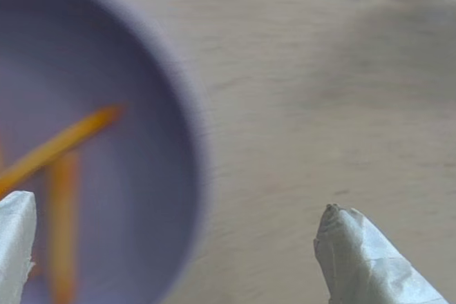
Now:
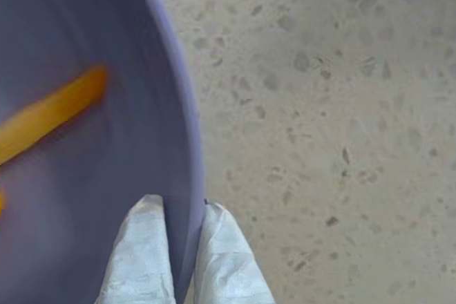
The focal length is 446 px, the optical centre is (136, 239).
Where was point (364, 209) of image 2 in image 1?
[359, 184]
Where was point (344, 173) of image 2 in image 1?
[347, 159]
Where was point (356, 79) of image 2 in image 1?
[356, 102]
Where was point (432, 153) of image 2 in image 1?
[404, 152]
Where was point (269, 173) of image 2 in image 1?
[300, 154]
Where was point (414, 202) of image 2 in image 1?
[392, 183]
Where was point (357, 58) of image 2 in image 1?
[357, 90]
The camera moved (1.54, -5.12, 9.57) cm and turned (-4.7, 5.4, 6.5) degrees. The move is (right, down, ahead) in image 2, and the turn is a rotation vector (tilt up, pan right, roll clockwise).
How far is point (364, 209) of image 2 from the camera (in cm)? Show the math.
Same point in image 1: (359, 184)
Lens distortion: small
With the camera's turn undone = (359, 184) rotated by (4.7, -5.4, -6.5) degrees = (302, 127)
Parallax in y = 127 - 209 = -82 px
Pixels from centre = 127 - 239 = -112 px
Depth = (focal length * move down - pixels from centre * move ahead) / parallax = (446 * (-5.12) - (-112) * 9.57) / (-82) = (-2283.52 - (-1071.84)) / (-82) = -1211.68 / (-82) = 14.8 cm
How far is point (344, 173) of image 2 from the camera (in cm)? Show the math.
Same point in image 1: (347, 159)
Lens distortion: small
With the camera's turn undone = (347, 159) rotated by (4.7, -5.4, -6.5) degrees = (289, 104)
Parallax in y = 104 - 173 = -69 px
Pixels from centre = 104 - 239 = -135 px
Depth = (focal length * move down - pixels from centre * move ahead) / parallax = (446 * (-5.12) - (-135) * 9.57) / (-69) = (-2283.52 - (-1291.95)) / (-69) = -991.57 / (-69) = 14.4 cm
